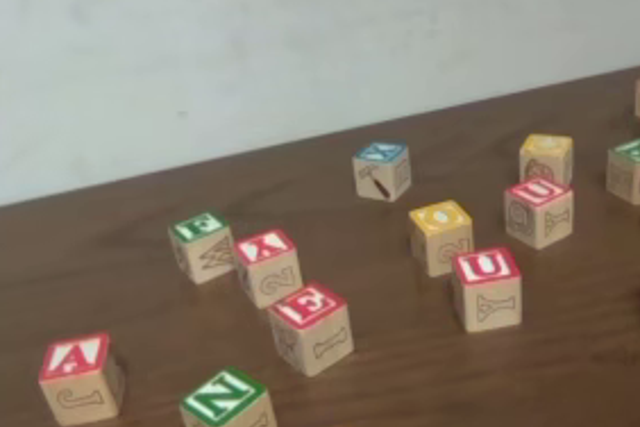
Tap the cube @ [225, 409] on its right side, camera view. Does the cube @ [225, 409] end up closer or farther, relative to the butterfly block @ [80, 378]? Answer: Closer.
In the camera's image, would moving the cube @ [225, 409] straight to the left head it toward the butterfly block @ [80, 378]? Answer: Yes.
